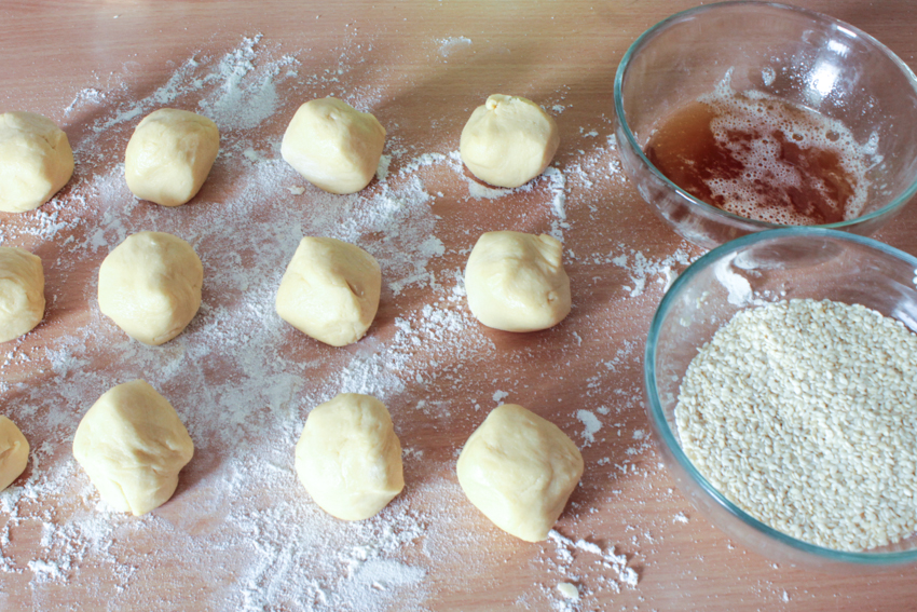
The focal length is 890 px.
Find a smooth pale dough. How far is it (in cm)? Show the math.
Position in the image: (519, 471)
Edge pixels: (497, 407), (543, 539)
Size in pixels = sqrt((543 - 497)**2 + (539 - 407)**2) = 140 px
Real size ~ 6.6 cm
Distance from the camera = focal length * real size / size in pixels = 890 * 6.6 / 140 = 42.0 cm
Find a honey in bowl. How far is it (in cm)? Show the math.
Position in the image: (763, 158)
Edge pixels: (655, 132), (868, 184)
Size in pixels = sqrt((868 - 655)**2 + (184 - 132)**2) = 219 px
Real size ~ 12.9 cm
Distance from the camera = focal length * real size / size in pixels = 890 * 12.9 / 219 = 52.4 cm
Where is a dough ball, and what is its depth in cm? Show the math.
Position in the image: (133, 447)
Edge pixels: (123, 384), (142, 514)
Size in pixels = sqrt((142 - 123)**2 + (514 - 384)**2) = 131 px
Real size ~ 6.3 cm
Distance from the camera = focal length * real size / size in pixels = 890 * 6.3 / 131 = 42.8 cm
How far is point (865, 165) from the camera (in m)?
0.521
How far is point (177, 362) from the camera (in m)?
0.476
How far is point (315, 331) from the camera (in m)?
0.471
